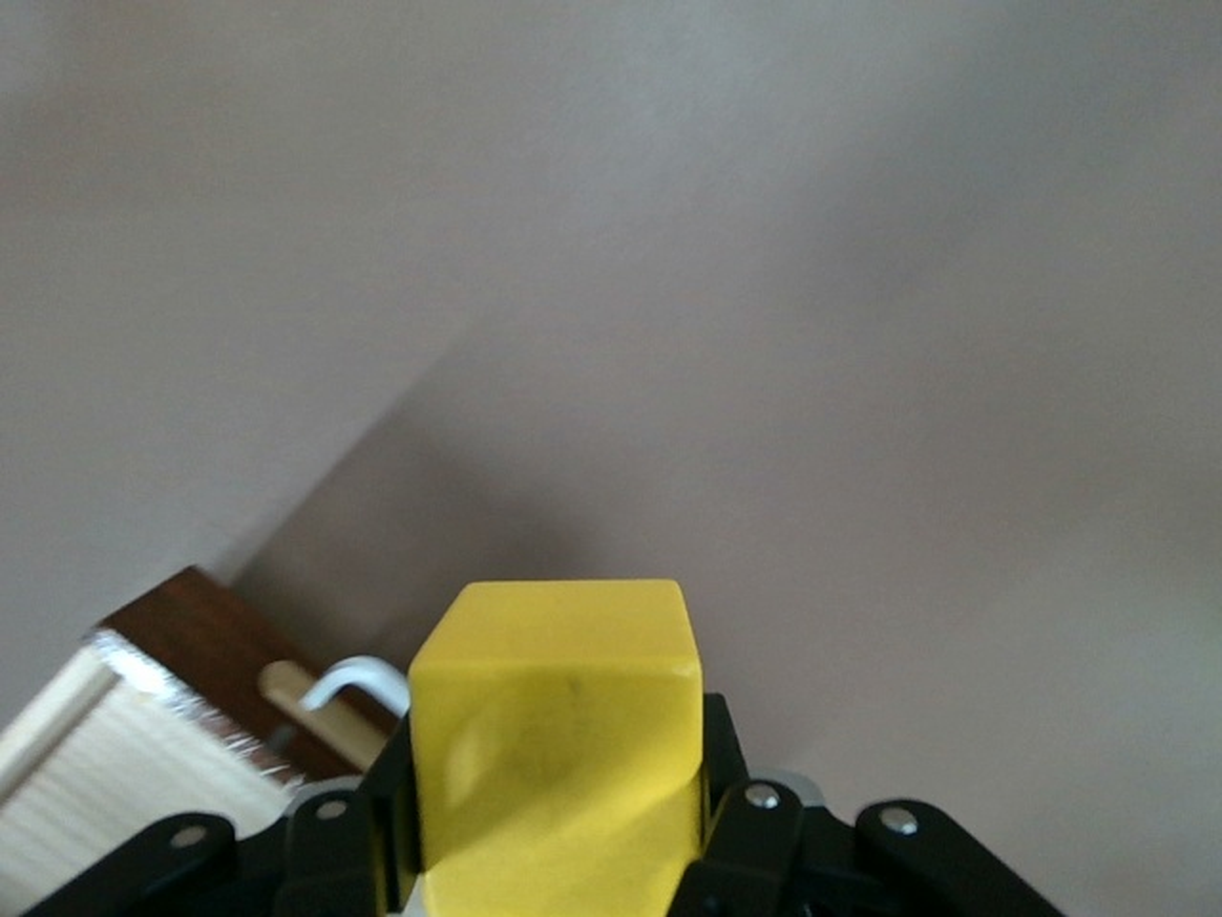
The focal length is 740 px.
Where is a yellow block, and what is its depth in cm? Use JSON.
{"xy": [554, 688], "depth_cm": 11.9}
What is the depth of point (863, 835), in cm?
10.5
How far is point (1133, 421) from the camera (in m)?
0.465
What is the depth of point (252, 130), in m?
0.400
